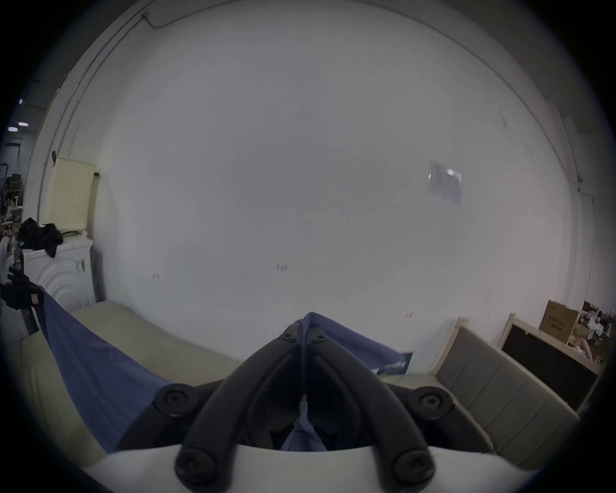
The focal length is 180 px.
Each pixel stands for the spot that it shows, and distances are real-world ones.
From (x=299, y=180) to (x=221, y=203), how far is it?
321mm

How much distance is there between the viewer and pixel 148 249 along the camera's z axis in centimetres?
67.8

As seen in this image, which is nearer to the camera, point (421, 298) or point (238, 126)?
point (238, 126)

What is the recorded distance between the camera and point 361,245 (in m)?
0.69

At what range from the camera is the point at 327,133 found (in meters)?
0.64

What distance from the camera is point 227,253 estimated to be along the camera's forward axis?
2.237 feet

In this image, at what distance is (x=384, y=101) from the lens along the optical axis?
620 mm

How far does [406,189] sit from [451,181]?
0.29m

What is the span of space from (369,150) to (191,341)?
119.7 cm

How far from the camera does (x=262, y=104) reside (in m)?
0.62

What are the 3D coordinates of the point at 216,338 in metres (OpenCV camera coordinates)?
(-0.425, 0.422, 0.707)

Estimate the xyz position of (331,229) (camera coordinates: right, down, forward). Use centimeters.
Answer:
(8.9, -6.5, 67.9)

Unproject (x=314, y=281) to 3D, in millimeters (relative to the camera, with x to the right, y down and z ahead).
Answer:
(25, 136, 697)

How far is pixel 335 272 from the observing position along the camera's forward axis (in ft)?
2.28

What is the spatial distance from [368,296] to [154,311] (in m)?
1.07

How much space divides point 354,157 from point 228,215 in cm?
54.6

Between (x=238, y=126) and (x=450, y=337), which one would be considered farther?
(x=450, y=337)

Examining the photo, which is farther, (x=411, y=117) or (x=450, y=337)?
(x=450, y=337)

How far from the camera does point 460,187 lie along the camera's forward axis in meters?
0.67

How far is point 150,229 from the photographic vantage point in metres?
0.67

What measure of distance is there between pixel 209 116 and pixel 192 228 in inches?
20.59
